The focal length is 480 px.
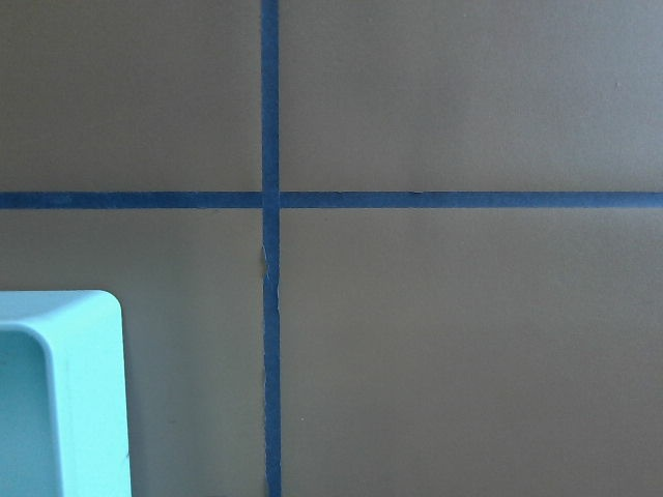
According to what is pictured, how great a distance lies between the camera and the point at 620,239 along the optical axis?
31.0cm

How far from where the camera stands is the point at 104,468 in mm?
245

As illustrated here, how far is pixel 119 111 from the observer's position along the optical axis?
0.902 ft

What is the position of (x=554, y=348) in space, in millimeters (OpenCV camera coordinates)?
(146, 67, 315)

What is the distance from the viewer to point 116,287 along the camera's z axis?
286mm

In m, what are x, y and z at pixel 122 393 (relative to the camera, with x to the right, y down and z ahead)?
(-0.125, 0.087, 0.284)

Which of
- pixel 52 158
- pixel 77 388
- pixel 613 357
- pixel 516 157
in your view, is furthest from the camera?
pixel 613 357

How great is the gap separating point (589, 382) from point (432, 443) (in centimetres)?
11.4

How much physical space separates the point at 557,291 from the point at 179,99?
0.863 feet

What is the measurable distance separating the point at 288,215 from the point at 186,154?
69mm

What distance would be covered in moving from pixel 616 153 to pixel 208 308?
0.274m

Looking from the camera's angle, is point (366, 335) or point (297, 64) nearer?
point (297, 64)

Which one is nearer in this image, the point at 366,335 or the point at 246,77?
the point at 246,77

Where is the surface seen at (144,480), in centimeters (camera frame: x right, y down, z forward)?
(-11.9, 14.8, 30.2)

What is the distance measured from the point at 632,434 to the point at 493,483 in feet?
0.336

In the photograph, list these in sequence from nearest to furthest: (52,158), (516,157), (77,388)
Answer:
(77,388), (52,158), (516,157)

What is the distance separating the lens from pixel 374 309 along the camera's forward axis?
30.2 cm

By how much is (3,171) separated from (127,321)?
0.111 meters

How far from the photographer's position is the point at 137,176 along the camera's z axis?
0.280 meters

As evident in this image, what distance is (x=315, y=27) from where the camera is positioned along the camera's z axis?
279mm

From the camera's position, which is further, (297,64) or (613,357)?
(613,357)

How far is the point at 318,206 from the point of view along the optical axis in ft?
0.956

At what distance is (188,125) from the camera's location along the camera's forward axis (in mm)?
279
